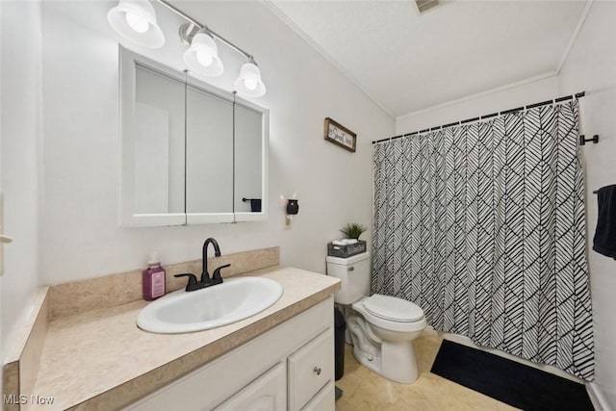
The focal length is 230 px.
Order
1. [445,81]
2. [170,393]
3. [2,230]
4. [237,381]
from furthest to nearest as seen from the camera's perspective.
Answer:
[445,81] > [237,381] > [170,393] > [2,230]

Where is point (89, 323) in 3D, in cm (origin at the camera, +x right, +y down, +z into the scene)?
(-65, 35, 67)

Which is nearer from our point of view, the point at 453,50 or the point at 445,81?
the point at 453,50

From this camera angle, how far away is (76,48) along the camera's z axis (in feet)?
2.45

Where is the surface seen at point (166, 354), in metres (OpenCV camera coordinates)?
(-0.34, 0.36, 0.54)

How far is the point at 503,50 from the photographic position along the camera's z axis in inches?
68.5

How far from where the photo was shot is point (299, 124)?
61.8 inches

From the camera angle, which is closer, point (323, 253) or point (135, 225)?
point (135, 225)

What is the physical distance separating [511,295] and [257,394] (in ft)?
6.22

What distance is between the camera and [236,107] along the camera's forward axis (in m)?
1.16

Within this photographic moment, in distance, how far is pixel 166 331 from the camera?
0.62 meters

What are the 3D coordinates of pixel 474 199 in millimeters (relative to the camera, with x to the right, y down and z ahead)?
(1338, -46, 1813)

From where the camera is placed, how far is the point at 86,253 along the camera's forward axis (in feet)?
2.50

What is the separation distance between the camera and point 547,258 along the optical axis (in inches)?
60.1

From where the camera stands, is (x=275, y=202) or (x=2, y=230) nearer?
(x=2, y=230)

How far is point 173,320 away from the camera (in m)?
0.82

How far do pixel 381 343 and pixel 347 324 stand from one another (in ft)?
1.06

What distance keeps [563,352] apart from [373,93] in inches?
98.0

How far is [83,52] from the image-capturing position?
758 millimetres

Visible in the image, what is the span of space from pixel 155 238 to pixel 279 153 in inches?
32.3

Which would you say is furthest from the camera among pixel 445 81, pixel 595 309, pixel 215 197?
pixel 445 81

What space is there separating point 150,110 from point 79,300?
2.34ft

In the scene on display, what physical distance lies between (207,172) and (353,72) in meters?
1.65
